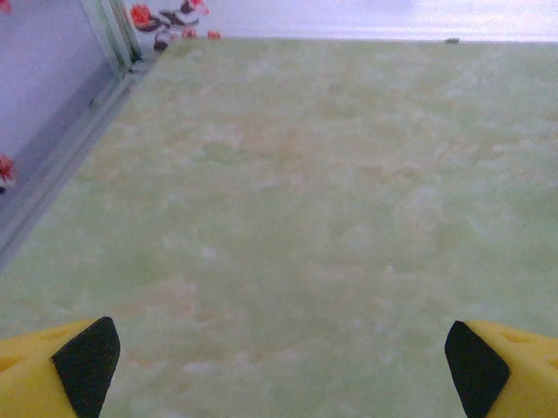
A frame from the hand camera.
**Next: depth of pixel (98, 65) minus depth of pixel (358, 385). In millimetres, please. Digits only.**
258

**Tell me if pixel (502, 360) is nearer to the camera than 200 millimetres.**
Yep

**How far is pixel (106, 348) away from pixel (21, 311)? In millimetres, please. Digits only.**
161

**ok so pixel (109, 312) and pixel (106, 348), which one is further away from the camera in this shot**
pixel (109, 312)

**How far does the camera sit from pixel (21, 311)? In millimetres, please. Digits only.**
204

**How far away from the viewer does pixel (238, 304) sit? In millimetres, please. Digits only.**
200

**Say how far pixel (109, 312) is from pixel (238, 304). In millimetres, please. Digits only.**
77

